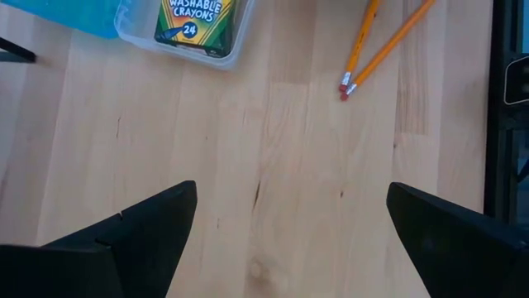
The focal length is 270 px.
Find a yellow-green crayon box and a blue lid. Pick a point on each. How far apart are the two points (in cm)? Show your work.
Yellow-green crayon box: at (195, 21), depth ≈ 26.2 cm
Blue lid: at (85, 15), depth ≈ 27.8 cm
Difference across the image ≈ 12.1 cm
Depth difference = 27.8 - 26.2 = 1.6 cm
Distance = sqrt(difference across the image^2 + depth difference^2) = sqrt(12.1^2 + 1.6^2) = 12.2 cm
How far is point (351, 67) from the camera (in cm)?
28.5
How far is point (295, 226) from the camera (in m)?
0.28
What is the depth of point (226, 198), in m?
0.28
